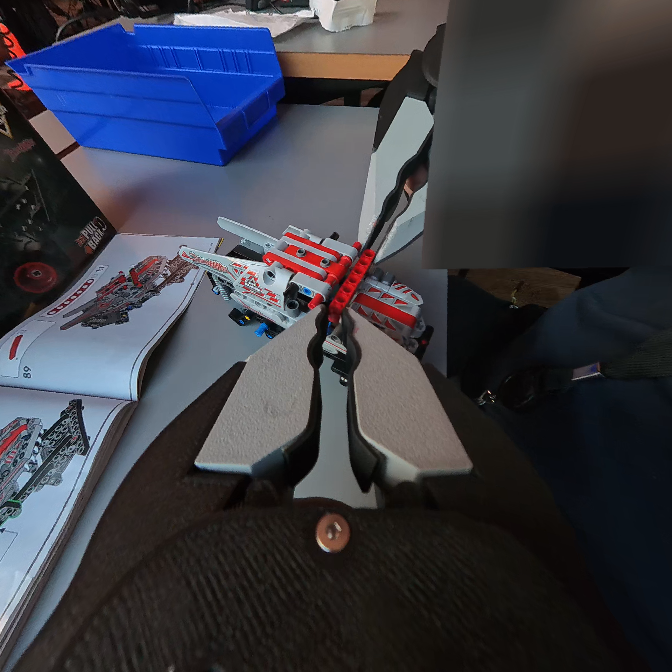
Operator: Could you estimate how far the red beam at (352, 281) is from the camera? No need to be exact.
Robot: The red beam at (352, 281) appears at a camera distance of 16cm.
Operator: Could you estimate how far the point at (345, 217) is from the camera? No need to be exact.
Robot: The point at (345, 217) appears at a camera distance of 33cm.
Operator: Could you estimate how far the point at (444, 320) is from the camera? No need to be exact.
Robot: The point at (444, 320) appears at a camera distance of 25cm.
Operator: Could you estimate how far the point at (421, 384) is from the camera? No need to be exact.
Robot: The point at (421, 384) appears at a camera distance of 9cm.
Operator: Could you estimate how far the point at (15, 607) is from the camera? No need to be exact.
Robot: The point at (15, 607) appears at a camera distance of 15cm.
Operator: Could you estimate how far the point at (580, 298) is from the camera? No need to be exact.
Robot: The point at (580, 298) appears at a camera distance of 22cm.
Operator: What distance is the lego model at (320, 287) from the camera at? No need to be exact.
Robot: The lego model at (320, 287) is at a depth of 15cm.
